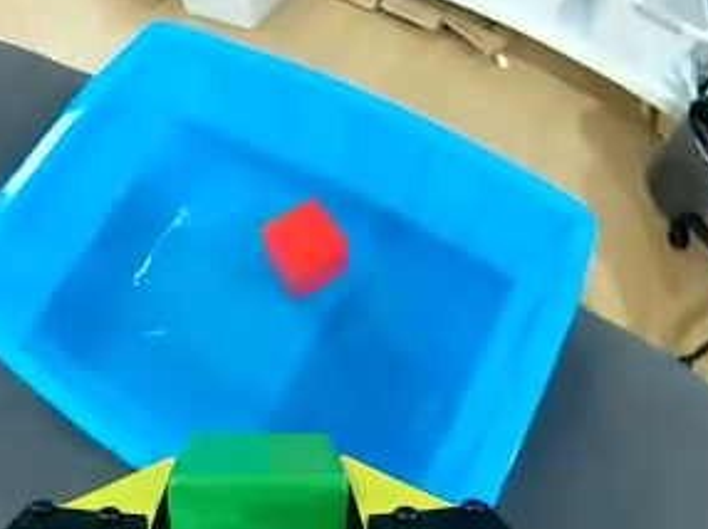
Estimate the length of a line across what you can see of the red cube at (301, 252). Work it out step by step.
True size: about 3.2 cm
Edge pixels: (276, 266), (341, 230)
Apparent size = sqrt((341 - 276)^2 + (266 - 230)^2) = 74 px
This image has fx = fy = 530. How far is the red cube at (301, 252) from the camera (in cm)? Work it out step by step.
Depth = focal length * true size / apparent size = 530 * 3.2 / 74 = 22.9 cm
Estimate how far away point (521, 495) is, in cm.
21.0
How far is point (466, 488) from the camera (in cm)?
15.0
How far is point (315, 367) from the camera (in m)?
0.24
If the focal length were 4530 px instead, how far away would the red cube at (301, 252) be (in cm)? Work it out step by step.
Depth = focal length * true size / apparent size = 4530 * 3.2 / 74 = 195.9 cm
